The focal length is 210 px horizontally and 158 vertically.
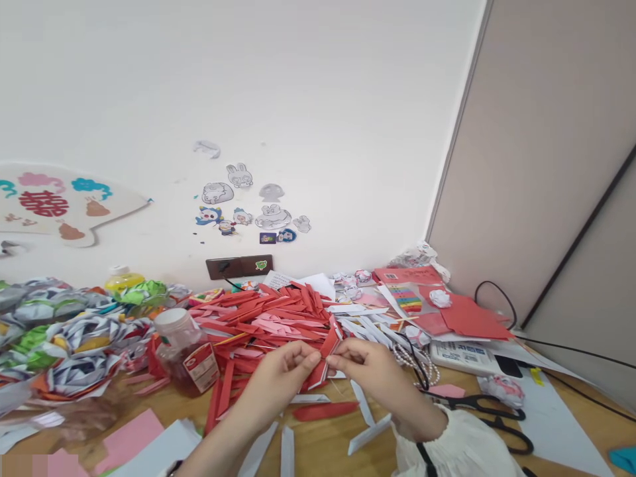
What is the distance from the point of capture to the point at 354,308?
19.94 inches

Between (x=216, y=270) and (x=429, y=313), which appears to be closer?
(x=429, y=313)

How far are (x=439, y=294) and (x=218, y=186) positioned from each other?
2.110 ft

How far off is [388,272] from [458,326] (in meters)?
0.255

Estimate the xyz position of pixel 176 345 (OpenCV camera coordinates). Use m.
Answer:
(-0.210, 0.214, 0.333)

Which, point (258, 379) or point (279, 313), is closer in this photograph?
point (258, 379)

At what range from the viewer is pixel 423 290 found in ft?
1.928

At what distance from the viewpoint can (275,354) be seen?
0.838ft

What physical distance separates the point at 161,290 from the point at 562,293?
2.312 ft

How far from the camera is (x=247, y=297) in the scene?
1.819ft

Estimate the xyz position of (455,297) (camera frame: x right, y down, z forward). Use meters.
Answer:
(0.397, 0.226, 0.589)

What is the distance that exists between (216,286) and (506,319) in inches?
29.56

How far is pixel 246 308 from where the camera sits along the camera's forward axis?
0.513m

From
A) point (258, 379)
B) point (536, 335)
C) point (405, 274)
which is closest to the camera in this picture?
point (258, 379)

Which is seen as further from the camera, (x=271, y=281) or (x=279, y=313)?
(x=271, y=281)

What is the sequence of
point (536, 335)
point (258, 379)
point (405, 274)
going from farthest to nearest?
point (405, 274)
point (536, 335)
point (258, 379)

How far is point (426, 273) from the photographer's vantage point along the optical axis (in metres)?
0.679

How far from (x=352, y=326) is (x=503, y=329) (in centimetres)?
30.1

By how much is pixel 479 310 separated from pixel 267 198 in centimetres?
64.7

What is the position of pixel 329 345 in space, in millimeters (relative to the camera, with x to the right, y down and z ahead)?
(15, 179, 266)

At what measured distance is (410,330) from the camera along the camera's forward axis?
1.430 ft

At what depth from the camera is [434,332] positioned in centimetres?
42.1

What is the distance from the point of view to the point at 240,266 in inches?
24.43
